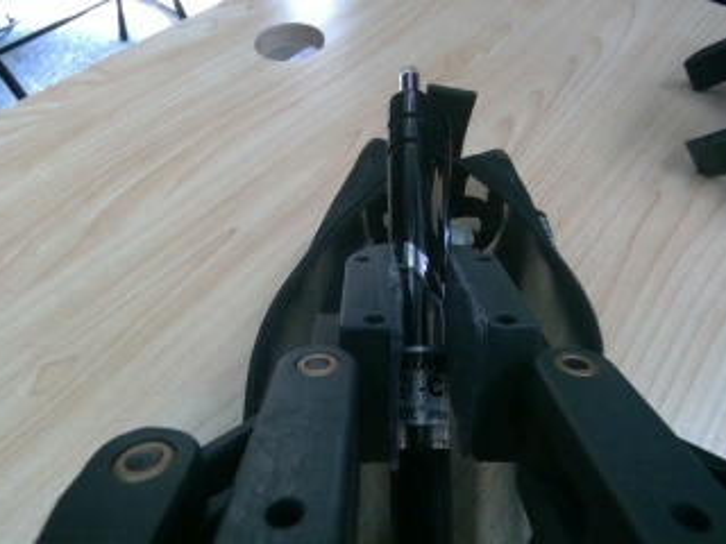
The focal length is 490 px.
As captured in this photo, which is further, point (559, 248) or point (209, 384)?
point (559, 248)

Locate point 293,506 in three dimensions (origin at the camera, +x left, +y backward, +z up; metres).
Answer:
(0.007, -0.052, -0.025)

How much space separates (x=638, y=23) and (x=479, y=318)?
383 millimetres

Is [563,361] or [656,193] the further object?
[656,193]

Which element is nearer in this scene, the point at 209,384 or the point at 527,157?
the point at 209,384

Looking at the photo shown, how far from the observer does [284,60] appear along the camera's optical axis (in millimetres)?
342

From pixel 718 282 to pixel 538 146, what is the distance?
0.116 meters

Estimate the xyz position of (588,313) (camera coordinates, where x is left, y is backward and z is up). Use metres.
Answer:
(-0.056, -0.120, -0.010)

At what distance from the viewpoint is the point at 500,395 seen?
0.079 metres

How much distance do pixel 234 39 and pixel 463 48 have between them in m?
0.163

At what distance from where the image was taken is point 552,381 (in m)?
0.068

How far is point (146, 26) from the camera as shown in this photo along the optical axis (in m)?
1.413

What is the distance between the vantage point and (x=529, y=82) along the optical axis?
0.317 metres

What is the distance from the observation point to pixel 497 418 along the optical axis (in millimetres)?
80

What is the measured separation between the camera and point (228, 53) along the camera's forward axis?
344 millimetres

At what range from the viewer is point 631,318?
21.7cm

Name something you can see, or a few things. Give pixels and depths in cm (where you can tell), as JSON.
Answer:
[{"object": "black zip pouch", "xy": [538, 273]}, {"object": "slim black pen", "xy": [420, 171], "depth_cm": 12.2}]
